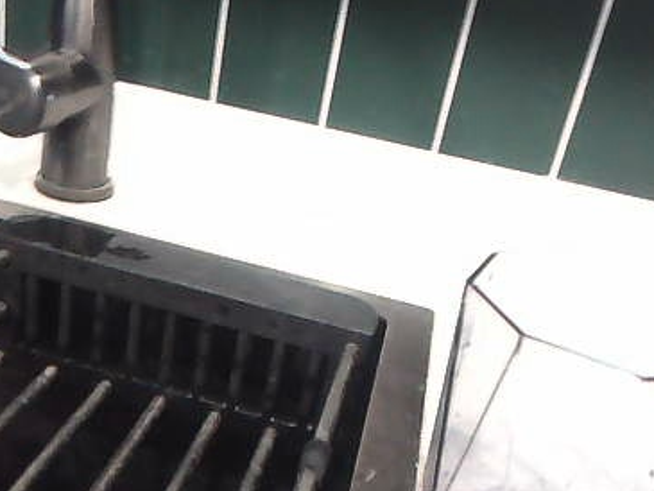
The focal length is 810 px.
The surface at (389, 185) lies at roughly 547mm from the camera.
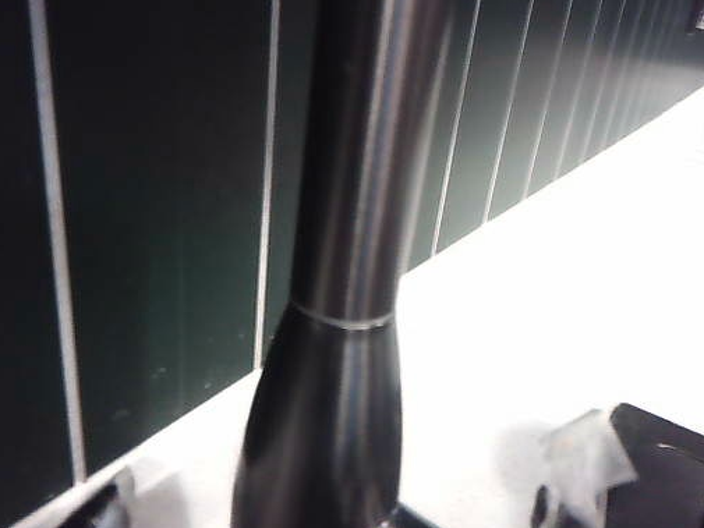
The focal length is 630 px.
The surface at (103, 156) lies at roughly 147mm from the camera.
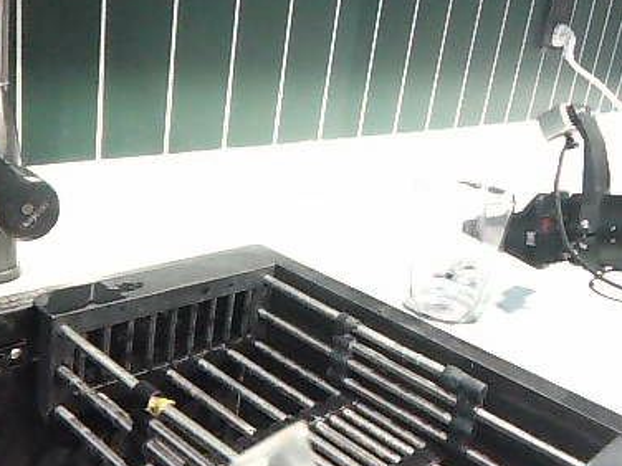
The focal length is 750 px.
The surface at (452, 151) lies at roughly 1122mm from the camera.
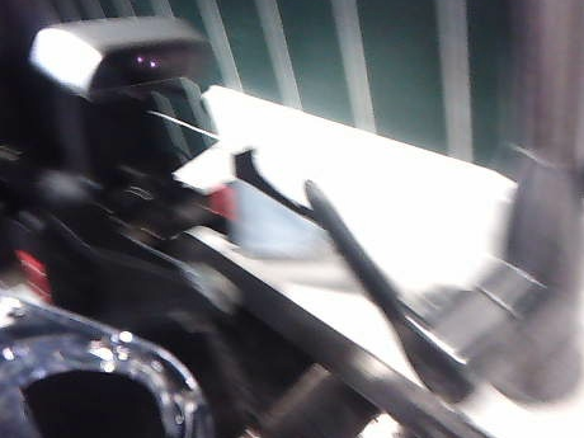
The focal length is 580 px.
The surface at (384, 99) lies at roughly 387mm from the camera.
